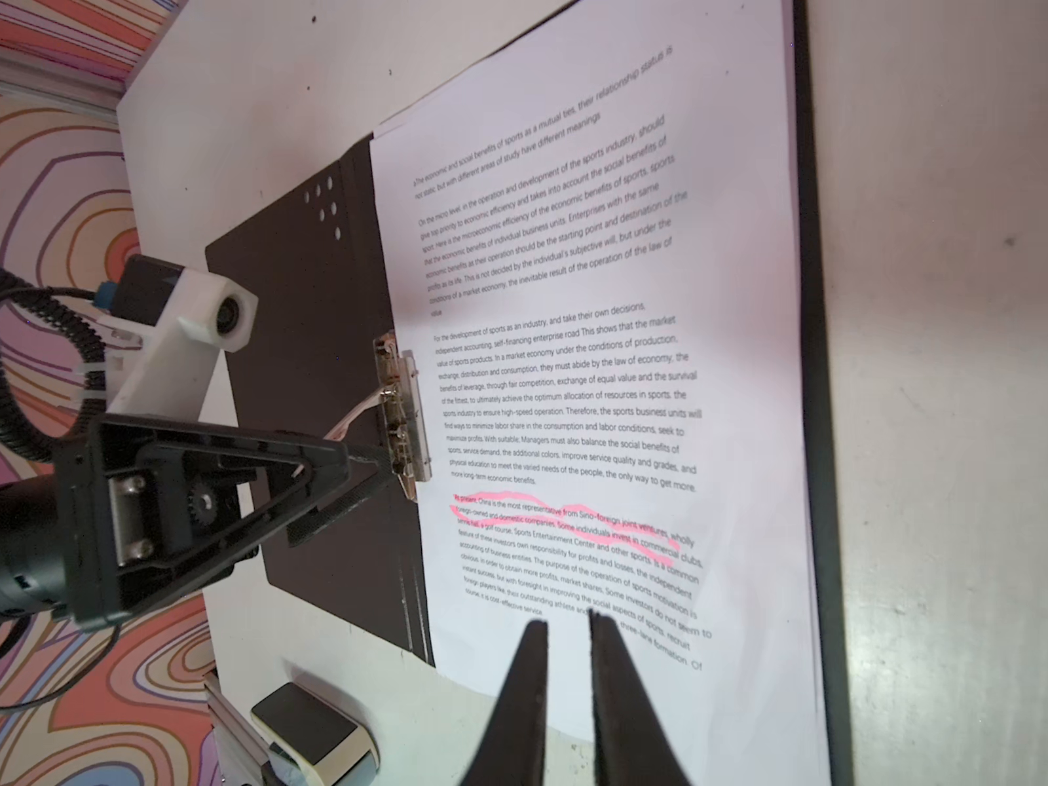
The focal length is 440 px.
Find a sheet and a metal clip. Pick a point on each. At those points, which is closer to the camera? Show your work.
Sheet: pixel (585, 192), depth: about 18.1 cm
Metal clip: pixel (397, 372), depth: about 26.8 cm
Comparison: 18.1 < 26.8
Answer: sheet
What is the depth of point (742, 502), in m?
0.163
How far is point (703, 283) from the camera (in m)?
0.161
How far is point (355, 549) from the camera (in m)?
0.329
